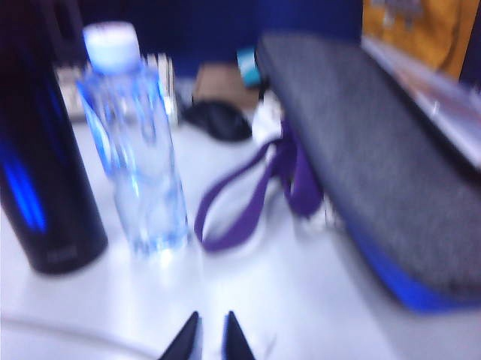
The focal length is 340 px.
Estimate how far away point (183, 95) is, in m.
0.63
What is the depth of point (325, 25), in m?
0.66
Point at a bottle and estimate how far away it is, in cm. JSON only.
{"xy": [122, 101], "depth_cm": 21.9}
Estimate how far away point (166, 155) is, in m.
0.25
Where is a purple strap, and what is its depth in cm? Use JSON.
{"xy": [288, 165], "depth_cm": 34.3}
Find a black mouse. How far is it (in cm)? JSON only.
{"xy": [224, 123], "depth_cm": 47.0}
